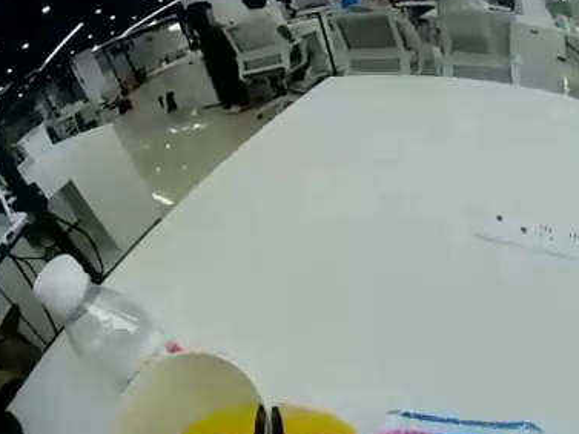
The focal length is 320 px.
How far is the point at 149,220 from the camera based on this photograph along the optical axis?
194.8 cm

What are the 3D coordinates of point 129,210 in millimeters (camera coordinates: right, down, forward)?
(-972, -63, 1821)

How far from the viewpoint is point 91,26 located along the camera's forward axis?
436.8cm

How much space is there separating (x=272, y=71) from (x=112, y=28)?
4317 mm

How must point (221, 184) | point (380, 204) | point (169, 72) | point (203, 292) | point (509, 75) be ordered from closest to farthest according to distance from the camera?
point (203, 292)
point (380, 204)
point (221, 184)
point (509, 75)
point (169, 72)

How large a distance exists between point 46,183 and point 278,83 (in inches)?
78.66

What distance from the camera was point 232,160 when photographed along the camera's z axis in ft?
1.998

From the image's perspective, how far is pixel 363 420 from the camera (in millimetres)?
199

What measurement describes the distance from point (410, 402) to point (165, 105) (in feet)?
17.282

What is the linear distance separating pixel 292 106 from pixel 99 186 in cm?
139.5

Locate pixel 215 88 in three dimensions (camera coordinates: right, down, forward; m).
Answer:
(-0.796, -1.477, 3.393)

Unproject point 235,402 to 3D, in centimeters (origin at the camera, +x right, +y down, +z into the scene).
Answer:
(-2.1, 7.5, 11.4)

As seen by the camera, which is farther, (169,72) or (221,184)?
(169,72)

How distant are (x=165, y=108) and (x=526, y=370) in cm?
540.5

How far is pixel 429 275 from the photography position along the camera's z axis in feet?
0.950

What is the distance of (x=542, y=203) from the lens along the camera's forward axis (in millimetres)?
316

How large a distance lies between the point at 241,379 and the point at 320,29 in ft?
11.554

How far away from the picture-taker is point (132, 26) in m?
4.669

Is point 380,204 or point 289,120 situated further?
point 289,120

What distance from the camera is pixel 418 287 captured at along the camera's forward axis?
0.283m

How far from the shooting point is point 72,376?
293 mm

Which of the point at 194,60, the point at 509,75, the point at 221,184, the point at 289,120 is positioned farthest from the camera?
the point at 194,60
